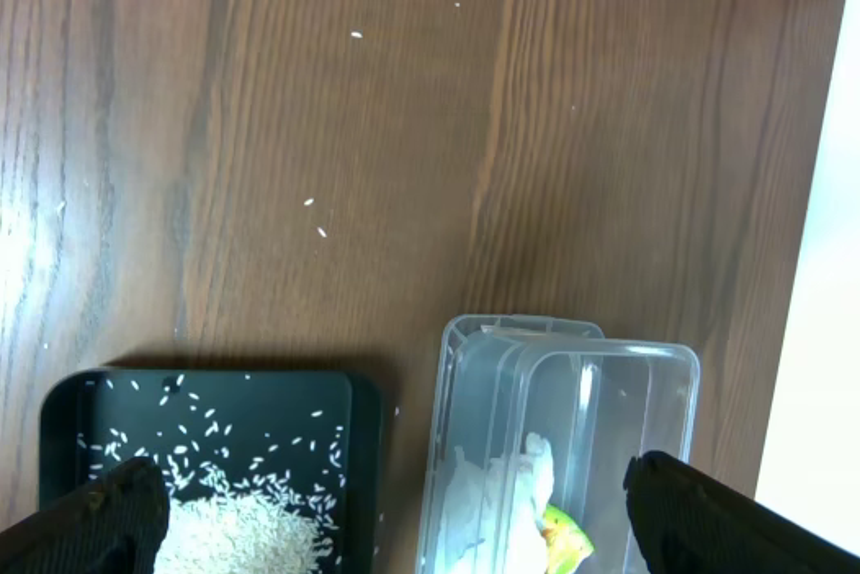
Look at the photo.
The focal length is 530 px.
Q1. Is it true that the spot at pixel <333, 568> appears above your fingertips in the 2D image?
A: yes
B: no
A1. B

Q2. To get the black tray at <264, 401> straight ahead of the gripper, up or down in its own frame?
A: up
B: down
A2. B

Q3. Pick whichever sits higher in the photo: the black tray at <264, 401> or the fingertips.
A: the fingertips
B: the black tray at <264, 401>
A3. B

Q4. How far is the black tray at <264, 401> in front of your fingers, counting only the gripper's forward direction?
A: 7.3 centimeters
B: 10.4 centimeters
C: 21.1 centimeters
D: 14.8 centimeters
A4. C

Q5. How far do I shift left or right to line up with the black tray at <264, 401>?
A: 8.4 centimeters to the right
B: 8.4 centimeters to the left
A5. B

